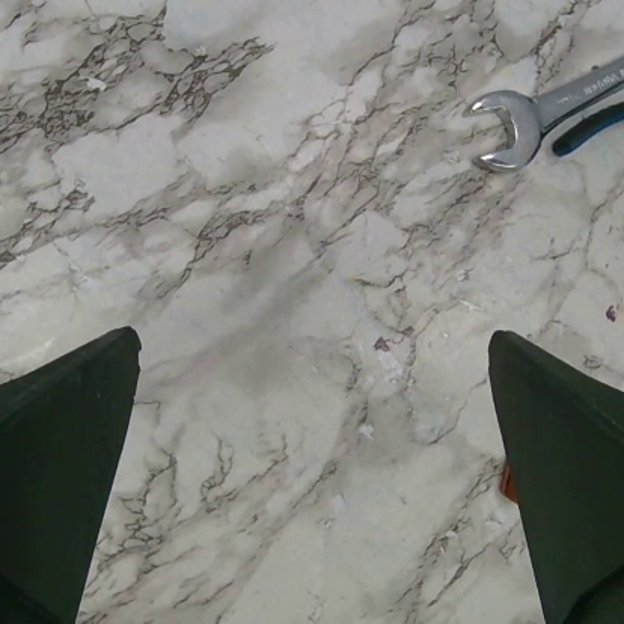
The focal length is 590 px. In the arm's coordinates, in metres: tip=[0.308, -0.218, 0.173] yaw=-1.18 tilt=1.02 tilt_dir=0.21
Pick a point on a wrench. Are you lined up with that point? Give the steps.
Wrench: at (531, 118)
Where the gripper would land if it went straight down: (238, 344)
Gap right in the picture ≈ 0.169 m
Gap up in the picture ≈ 0.132 m
Picture right, in the arm's axes = (cos(yaw), sin(yaw)) = (cos(-1.18), sin(-1.18)) = (0.381, -0.925)
Picture up, in the arm's axes = (-sin(yaw), cos(yaw)) = (0.925, 0.381)
Move = gap right · picture right + gap up · picture up = 0.169 · (0.381, -0.925) + 0.132 · (0.925, 0.381) = (0.186, -0.106) m
Target = tip + move = (0.308, -0.218) + (0.186, -0.106) = (0.494, -0.324) m
Distance to move = √(0.186² + (-0.106)²) = 0.214 m
Lined up (within 0.02 m)? 0.214 ≥ 0.02, so no
